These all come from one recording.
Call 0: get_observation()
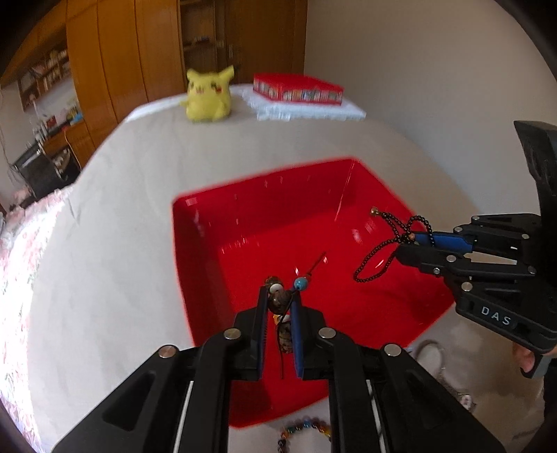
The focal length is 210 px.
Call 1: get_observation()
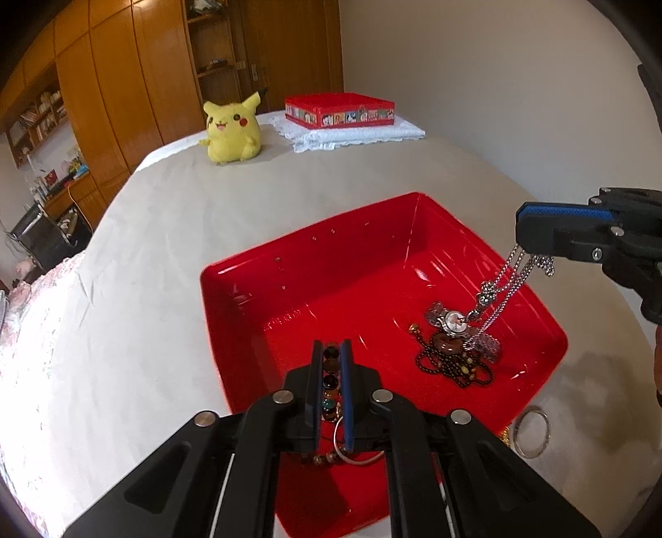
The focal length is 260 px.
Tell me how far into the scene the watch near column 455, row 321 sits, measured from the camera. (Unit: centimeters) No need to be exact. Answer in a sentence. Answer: I'd say 22 cm.
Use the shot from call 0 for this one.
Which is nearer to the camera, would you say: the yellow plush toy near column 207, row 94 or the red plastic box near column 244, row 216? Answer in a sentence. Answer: The red plastic box is closer.
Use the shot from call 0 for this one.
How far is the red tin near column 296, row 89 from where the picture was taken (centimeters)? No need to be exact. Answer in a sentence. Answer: The red tin near column 296, row 89 sits about 51 cm away.
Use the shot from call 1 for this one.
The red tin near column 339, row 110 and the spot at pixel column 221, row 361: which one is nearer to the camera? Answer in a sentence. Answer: The spot at pixel column 221, row 361 is nearer the lens.
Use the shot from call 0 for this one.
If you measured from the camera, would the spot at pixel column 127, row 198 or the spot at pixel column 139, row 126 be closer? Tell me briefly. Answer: Closer: the spot at pixel column 127, row 198
